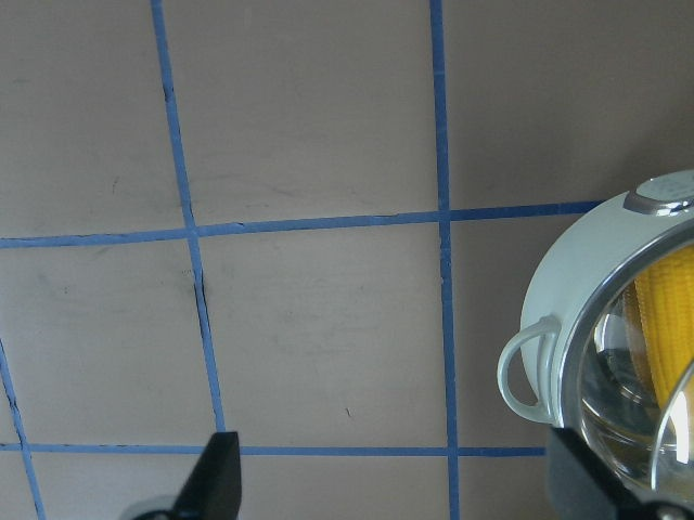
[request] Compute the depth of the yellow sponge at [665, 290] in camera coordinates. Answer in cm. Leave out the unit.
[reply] 34.9
